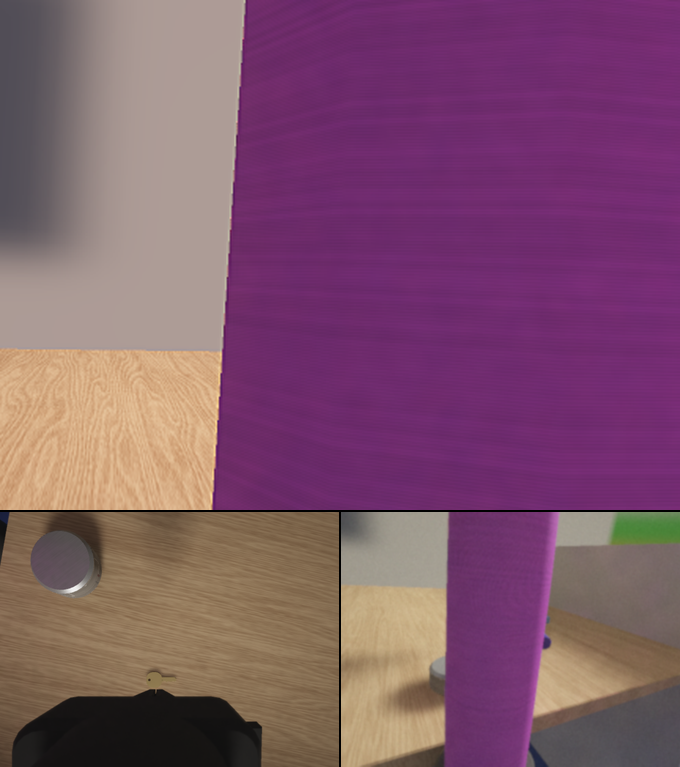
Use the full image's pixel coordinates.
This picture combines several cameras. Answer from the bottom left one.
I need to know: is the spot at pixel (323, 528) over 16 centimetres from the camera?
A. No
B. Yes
B. Yes
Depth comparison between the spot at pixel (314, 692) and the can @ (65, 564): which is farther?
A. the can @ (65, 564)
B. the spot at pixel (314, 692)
B. the spot at pixel (314, 692)
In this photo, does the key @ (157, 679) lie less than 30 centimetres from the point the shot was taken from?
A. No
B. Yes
B. Yes
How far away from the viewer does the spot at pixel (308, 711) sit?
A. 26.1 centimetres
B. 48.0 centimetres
A. 26.1 centimetres
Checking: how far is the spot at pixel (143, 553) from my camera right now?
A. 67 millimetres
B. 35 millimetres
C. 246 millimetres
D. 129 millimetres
C. 246 millimetres
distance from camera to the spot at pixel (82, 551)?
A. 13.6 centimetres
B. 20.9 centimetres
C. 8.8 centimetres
B. 20.9 centimetres
